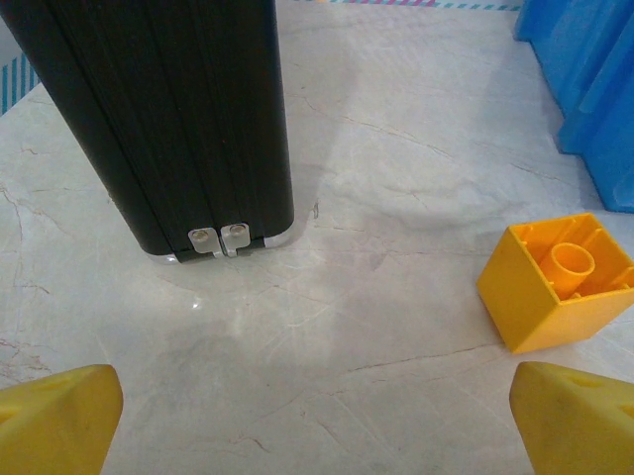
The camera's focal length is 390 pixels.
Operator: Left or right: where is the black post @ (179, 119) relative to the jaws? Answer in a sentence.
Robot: For alignment with the black post @ (179, 119), the direction of travel is left.
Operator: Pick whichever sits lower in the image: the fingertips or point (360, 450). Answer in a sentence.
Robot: Point (360, 450) is lower in the image.
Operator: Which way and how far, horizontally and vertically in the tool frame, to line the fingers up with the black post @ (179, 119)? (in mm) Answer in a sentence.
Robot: In the end effector's frame, pointing the fingers straight at the black post @ (179, 119) calls for a shift of 38 mm to the left and 55 mm up.
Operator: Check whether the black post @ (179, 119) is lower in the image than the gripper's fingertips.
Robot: No.
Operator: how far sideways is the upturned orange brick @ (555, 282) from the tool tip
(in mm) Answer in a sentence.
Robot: Laterally, the upturned orange brick @ (555, 282) lies away from the gripper tips by 80 mm to the right.
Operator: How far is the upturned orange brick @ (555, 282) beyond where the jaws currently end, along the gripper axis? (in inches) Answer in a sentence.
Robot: The remaining forward travel before the fingers are even with the upturned orange brick @ (555, 282) is 1.6 in.
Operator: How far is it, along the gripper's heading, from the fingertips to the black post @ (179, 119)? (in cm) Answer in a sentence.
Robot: For the fingertips to be even with the black post @ (179, 119), the arm must advance 4.6 cm.
